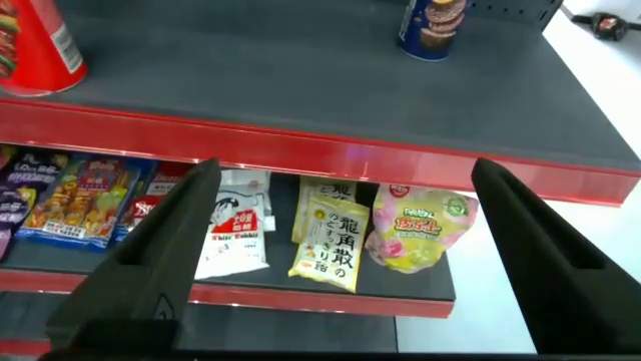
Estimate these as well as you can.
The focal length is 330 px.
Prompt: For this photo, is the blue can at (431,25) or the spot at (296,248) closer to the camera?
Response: blue can at (431,25)

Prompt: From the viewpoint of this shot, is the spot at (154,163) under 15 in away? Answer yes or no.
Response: no

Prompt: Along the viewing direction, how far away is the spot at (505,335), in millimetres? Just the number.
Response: 1201

